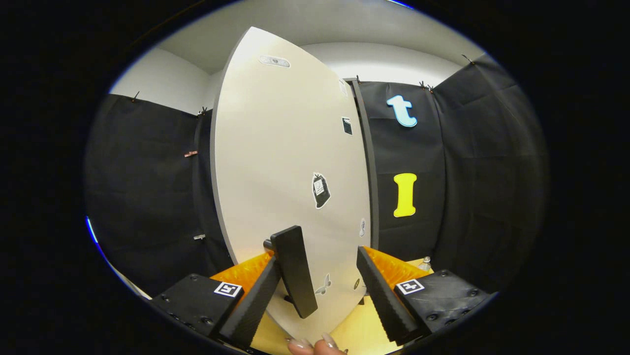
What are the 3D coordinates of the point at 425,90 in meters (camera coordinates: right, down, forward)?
(0.738, -0.742, 0.746)

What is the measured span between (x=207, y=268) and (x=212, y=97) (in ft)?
5.015

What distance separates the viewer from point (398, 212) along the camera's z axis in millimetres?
853

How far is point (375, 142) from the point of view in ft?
2.671

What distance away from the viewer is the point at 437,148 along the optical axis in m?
0.783

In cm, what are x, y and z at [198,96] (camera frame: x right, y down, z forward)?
(-100.8, -83.1, 85.6)

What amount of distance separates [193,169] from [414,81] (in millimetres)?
1691

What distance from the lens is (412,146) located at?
800mm

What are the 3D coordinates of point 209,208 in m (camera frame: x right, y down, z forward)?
(-0.736, 0.190, 0.888)

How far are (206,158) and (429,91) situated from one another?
63.19 inches

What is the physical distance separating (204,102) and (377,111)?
1.309 m

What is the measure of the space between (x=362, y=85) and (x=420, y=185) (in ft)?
2.536

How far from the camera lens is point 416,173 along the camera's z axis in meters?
0.817

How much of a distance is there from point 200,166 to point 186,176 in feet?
0.431

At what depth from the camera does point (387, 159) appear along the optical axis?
0.821m

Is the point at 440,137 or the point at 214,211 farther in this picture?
the point at 214,211

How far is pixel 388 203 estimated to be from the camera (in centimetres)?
85.2

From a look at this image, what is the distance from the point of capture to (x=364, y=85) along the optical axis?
782 mm

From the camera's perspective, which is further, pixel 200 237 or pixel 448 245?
pixel 200 237

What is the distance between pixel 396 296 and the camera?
62mm
